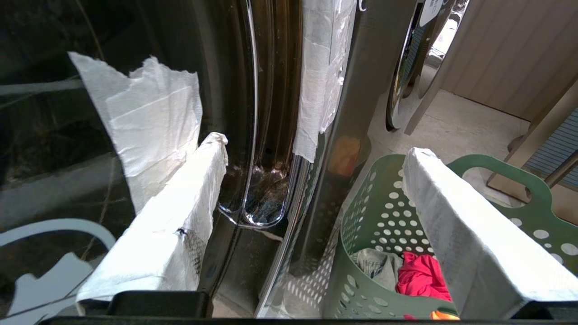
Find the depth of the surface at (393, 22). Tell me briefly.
315 millimetres, roughly.

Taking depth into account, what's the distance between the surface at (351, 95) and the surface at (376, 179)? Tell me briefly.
Best guess: 242 millimetres.

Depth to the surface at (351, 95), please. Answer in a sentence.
It's roughly 344 millimetres from the lens.

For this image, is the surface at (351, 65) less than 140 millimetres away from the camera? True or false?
False.

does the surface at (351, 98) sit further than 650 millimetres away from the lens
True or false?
False.

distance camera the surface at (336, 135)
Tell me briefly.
Around 366 millimetres.

